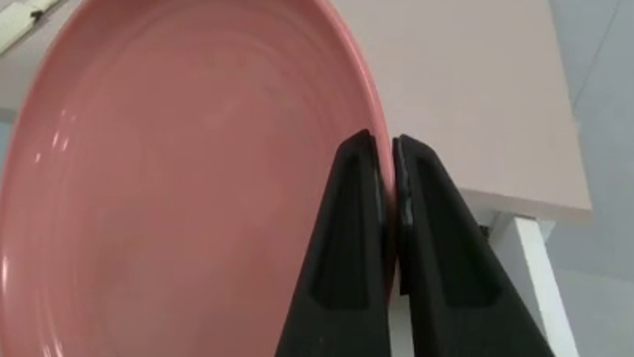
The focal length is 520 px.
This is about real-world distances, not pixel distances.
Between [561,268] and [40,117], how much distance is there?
1.31 meters

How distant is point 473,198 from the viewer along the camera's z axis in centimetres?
38.5

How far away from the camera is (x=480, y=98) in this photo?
46.3cm

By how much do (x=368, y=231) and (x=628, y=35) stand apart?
3.210 feet

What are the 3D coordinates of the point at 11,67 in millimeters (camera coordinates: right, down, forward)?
(-280, -102, 492)

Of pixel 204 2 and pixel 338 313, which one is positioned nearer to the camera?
pixel 338 313

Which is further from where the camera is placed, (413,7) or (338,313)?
(413,7)

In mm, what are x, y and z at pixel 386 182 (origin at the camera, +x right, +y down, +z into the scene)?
(15, 1, 108)

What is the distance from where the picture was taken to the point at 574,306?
1170mm

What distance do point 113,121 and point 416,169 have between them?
0.411 feet

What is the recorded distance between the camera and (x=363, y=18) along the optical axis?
561mm

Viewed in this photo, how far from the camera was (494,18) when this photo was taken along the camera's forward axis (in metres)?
0.56

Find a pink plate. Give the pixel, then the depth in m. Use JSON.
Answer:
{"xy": [177, 180], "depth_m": 0.180}

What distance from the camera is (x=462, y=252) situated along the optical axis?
0.09 meters

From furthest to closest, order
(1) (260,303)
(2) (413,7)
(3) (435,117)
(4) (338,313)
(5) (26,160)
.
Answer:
(2) (413,7) > (3) (435,117) > (5) (26,160) > (1) (260,303) > (4) (338,313)

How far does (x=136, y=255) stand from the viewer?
18.5cm

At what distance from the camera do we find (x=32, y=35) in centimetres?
52.7
